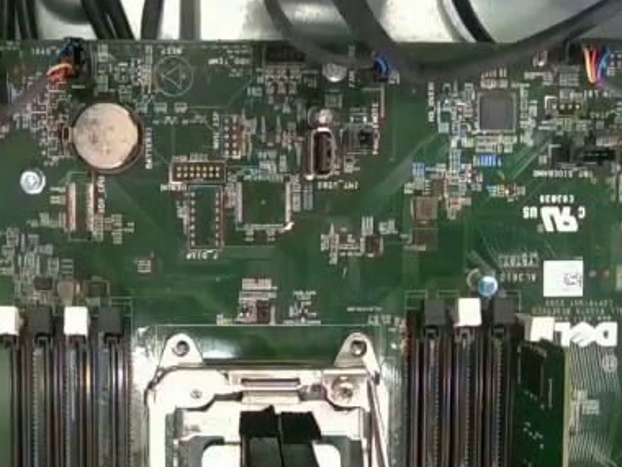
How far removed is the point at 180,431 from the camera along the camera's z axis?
203mm

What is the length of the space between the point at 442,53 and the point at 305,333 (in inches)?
3.91

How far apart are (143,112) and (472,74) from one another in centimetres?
10.3

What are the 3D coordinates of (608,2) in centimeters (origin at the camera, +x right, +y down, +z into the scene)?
(8.9, -7.0, 20.0)

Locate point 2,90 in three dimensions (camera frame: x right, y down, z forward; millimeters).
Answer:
(-95, -44, 189)

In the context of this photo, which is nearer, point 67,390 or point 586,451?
point 67,390

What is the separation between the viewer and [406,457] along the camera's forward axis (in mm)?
217

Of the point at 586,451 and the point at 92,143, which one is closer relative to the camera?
the point at 92,143

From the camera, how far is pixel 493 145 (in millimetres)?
213

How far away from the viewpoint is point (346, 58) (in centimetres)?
20.4

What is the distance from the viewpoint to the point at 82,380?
0.659 ft

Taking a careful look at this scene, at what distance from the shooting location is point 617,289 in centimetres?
22.3

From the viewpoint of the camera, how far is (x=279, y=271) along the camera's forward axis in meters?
0.208

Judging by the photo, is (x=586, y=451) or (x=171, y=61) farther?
(x=586, y=451)

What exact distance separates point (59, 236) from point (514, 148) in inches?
5.84

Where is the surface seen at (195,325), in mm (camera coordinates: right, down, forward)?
(-37, 29, 206)

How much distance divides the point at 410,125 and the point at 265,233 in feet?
0.189

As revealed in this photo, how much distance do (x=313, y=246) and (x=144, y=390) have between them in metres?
0.070

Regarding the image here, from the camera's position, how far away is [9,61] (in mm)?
192

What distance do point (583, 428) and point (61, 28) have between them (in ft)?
0.718

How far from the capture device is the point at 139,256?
0.664 ft
